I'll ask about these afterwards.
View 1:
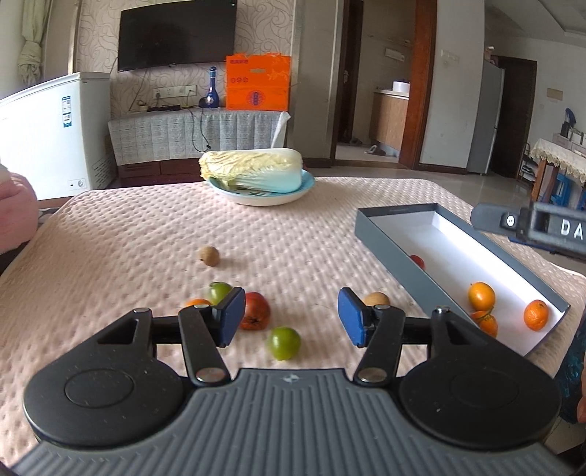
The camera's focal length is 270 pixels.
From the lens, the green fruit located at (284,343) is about 8in away.
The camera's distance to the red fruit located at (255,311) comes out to 9in.
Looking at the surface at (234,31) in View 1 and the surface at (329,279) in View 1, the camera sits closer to the surface at (329,279) in View 1.
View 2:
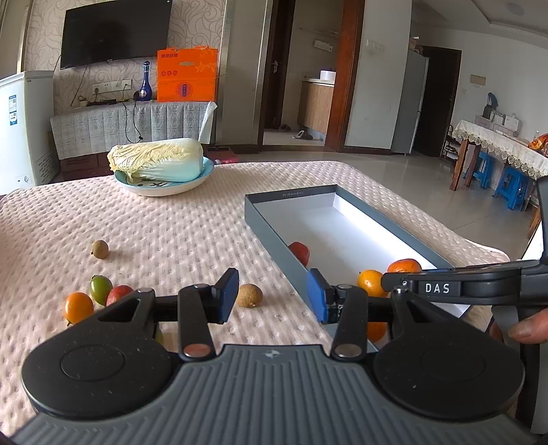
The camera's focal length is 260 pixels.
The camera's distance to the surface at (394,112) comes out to 109in.
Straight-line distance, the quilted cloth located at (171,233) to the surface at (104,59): 78in.
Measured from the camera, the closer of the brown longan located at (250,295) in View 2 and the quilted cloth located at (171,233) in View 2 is the brown longan.
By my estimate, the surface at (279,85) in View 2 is 130in from the camera.
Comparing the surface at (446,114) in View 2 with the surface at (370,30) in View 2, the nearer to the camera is the surface at (370,30) in View 2.
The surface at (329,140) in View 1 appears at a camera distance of 89in.
